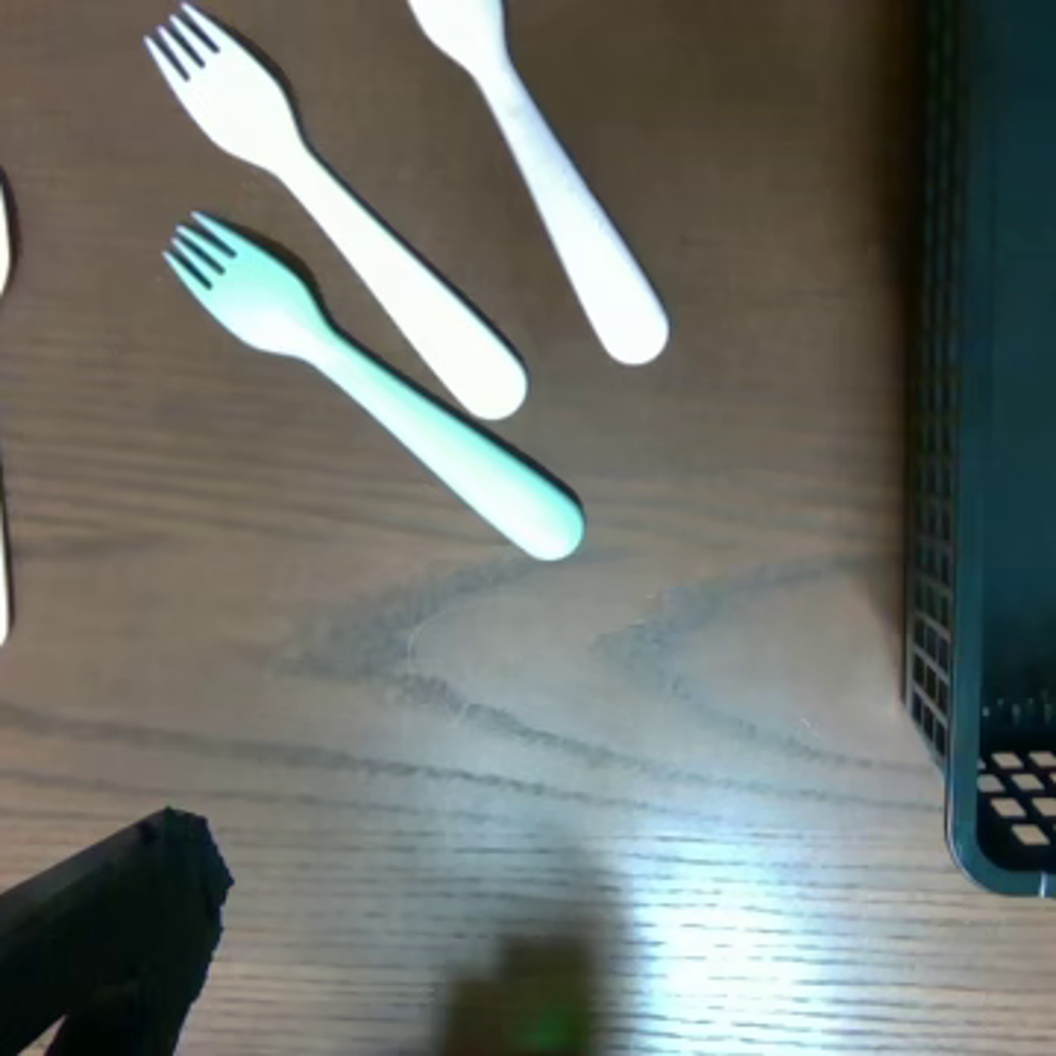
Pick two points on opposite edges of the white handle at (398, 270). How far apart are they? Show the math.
Real span ≈ 10.2 cm
Endpoints: (303, 157), (514, 409)
Span in the image = √((514 - 303)² + (409 - 157)²) = 329 px
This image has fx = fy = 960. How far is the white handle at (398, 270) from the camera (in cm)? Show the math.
Distance = focal length · real span / span in the image = 960 · 10.2 / 329 = 29.8 cm
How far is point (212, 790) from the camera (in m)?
0.32
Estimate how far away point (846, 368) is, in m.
0.31
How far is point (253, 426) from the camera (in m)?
0.31
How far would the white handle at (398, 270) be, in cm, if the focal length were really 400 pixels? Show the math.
Distance = focal length · real span / span in the image = 400 · 10.2 / 329 = 12.4 cm
